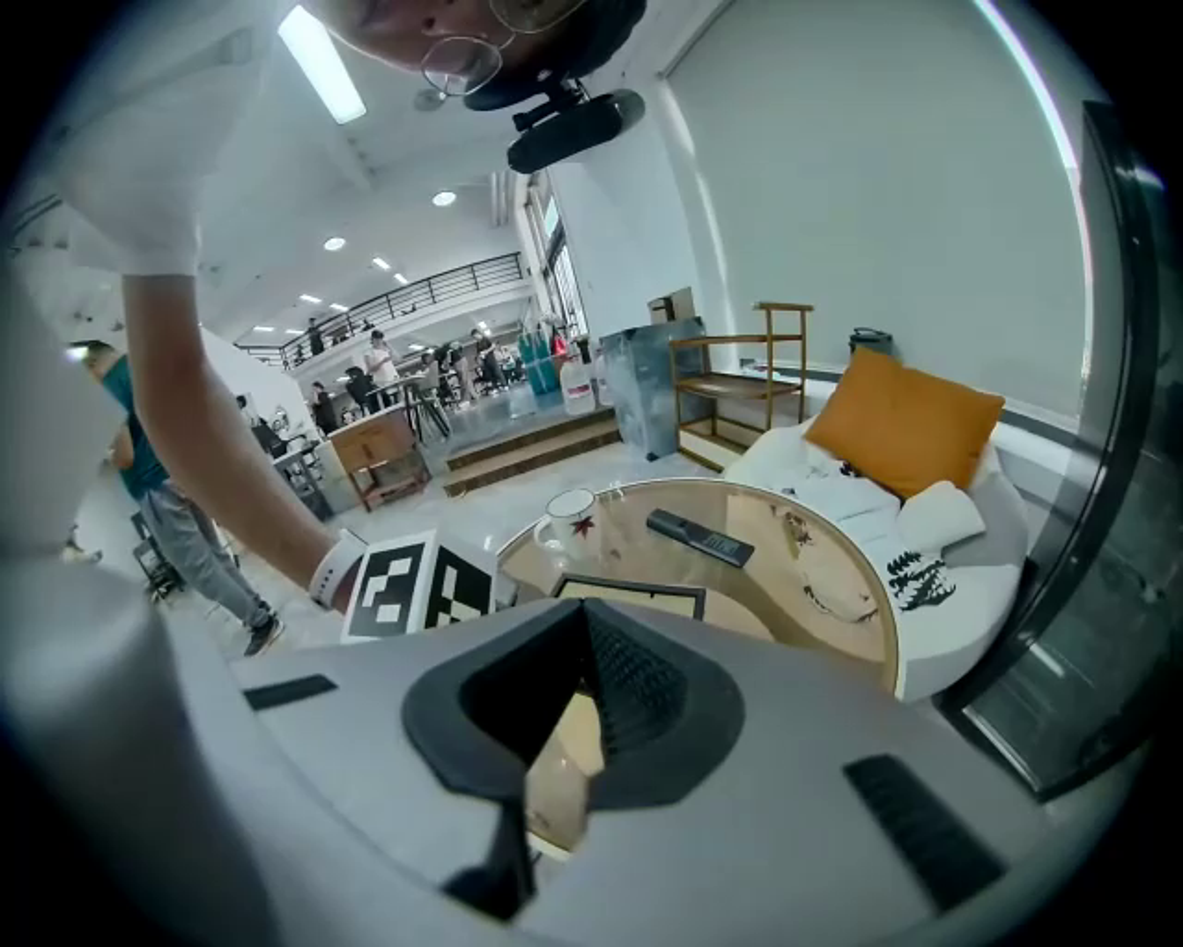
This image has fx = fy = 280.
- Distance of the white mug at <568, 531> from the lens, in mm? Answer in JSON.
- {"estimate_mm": 398}
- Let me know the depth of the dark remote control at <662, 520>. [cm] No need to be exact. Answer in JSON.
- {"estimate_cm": 45}
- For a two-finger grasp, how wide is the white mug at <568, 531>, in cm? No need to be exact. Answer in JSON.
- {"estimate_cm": 9}
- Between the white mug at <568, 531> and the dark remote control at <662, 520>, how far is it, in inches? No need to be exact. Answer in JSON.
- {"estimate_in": 6}
